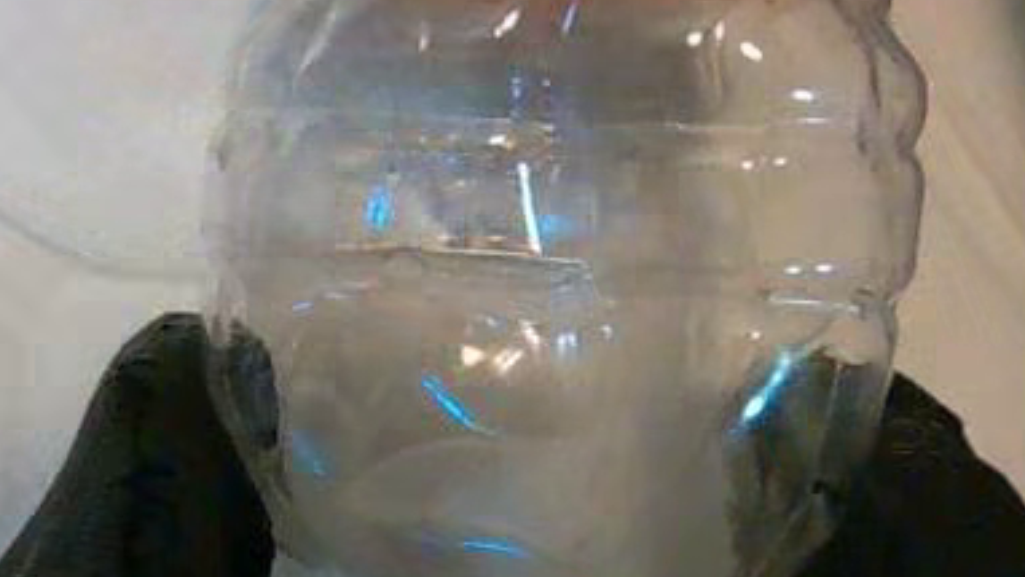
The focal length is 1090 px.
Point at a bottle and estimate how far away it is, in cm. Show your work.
Pixel: (567, 181)
Endpoints: (218, 267), (892, 319)
Apparent span = sqrt((892 - 218)**2 + (319 - 267)**2) = 676 px
True span ~ 4.8 cm
Depth = focal length * true span / apparent span = 1090 * 4.8 / 676 = 7.7 cm
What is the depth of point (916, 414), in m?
0.08
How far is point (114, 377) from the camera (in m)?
0.09
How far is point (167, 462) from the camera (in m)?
0.07
